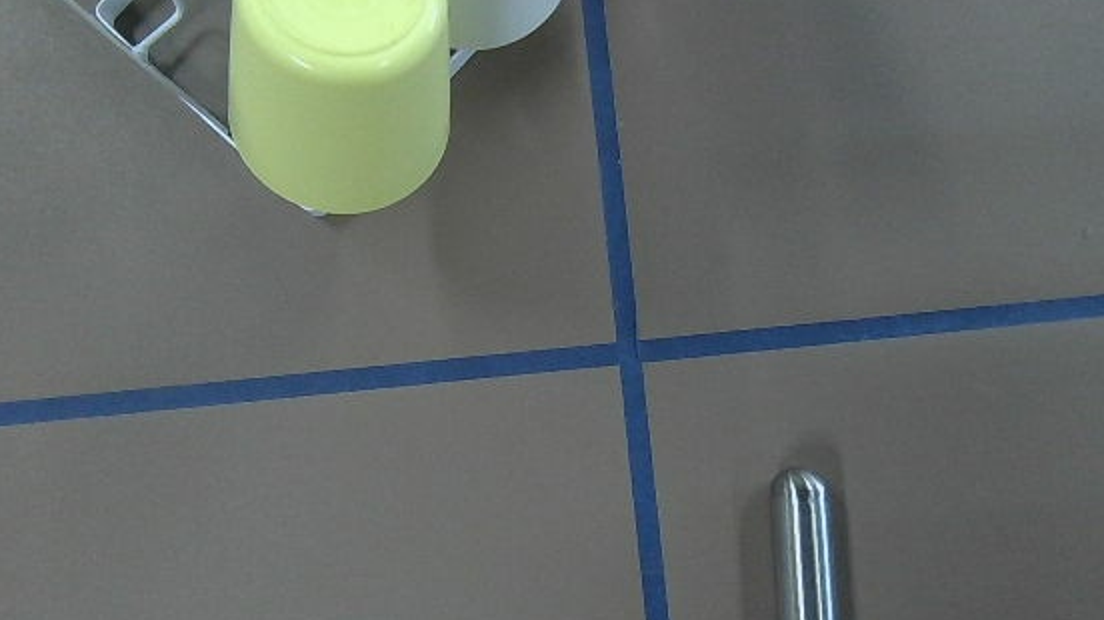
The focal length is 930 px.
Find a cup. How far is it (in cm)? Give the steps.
Pixel: (341, 15)
Edge pixels: (231, 56), (447, 56)
Apparent size = 447 − 231 = 216 px
Physical size ≈ 6.1 cm
Distance from the camera = focal length × physical size / apparent size = 930 × 6.1 / 216 = 26.3 cm
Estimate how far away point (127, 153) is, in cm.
40.6
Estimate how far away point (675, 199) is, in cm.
40.7
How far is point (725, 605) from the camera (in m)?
0.392
